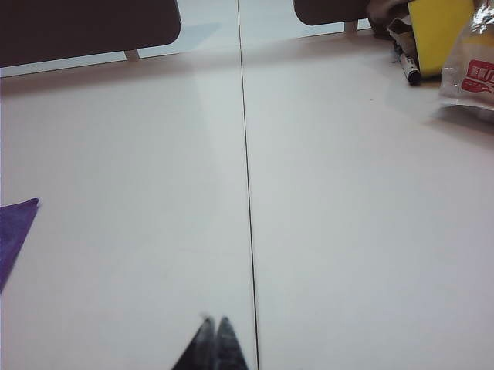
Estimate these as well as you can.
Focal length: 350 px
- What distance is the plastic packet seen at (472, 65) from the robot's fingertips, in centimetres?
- 35.7 centimetres.
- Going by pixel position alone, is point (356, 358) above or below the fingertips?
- Below.
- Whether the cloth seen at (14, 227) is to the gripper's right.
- No.
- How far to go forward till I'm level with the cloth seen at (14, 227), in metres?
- 0.177 metres.
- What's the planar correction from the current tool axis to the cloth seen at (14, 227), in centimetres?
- Left 20.3 centimetres / down 11.3 centimetres.
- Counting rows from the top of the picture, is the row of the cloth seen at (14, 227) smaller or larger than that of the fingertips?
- Smaller.
